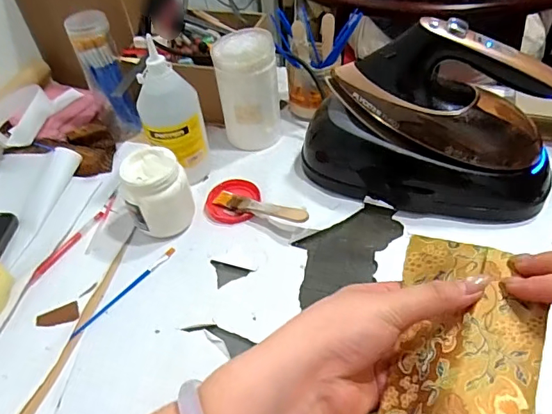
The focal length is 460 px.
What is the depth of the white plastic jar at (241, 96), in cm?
65.6
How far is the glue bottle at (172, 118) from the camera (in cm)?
59.5
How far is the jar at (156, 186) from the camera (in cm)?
56.7
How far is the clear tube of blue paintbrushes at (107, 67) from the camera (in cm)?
68.6
